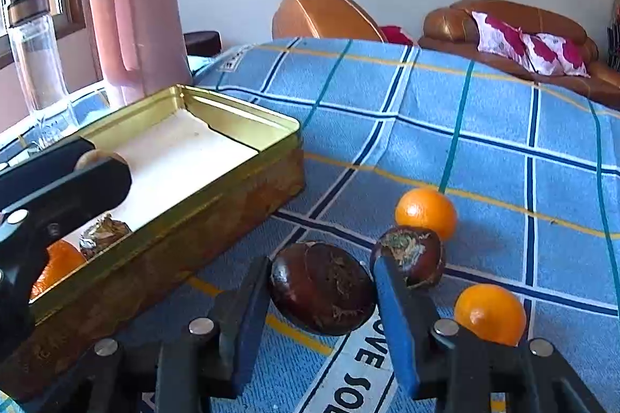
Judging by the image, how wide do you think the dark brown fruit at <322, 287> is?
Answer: 38 millimetres.
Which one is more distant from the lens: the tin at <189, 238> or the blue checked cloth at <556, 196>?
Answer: The blue checked cloth.
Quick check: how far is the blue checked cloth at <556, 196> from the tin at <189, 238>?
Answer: 284 millimetres.
